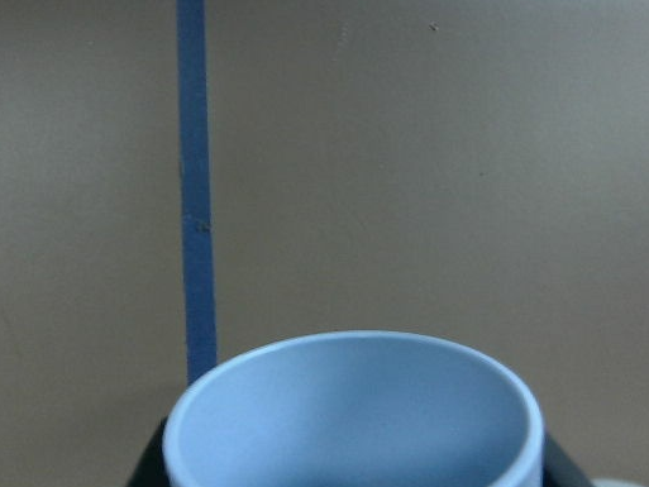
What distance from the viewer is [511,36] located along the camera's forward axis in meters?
0.231

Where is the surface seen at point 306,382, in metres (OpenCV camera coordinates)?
(-0.005, 0.039, 0.167)

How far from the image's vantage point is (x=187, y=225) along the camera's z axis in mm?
198

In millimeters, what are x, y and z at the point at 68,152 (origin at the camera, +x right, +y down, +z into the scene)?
(-85, -30, 191)

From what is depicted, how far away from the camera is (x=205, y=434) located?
0.143 m

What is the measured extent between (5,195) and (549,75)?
0.204 metres

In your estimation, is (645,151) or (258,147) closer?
(258,147)

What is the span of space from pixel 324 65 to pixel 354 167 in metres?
0.039

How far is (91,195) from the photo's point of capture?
7.55 inches

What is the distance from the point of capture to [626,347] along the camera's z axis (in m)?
0.230

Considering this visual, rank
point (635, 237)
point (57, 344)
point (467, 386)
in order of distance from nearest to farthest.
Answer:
1. point (467, 386)
2. point (57, 344)
3. point (635, 237)

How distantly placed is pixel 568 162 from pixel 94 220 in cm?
17.7

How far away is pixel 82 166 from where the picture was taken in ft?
0.629

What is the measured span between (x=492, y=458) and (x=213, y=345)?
0.097m

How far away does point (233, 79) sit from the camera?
20.5 centimetres

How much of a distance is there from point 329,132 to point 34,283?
4.41 inches

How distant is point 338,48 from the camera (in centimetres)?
21.5

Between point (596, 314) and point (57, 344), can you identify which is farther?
point (596, 314)

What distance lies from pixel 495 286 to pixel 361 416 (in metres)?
0.084

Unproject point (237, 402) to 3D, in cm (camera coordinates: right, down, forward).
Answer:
(-2.3, 4.2, 15.7)

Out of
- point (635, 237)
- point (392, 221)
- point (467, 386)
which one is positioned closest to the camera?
point (467, 386)

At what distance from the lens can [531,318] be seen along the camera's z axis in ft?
0.731

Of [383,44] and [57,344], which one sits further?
[383,44]
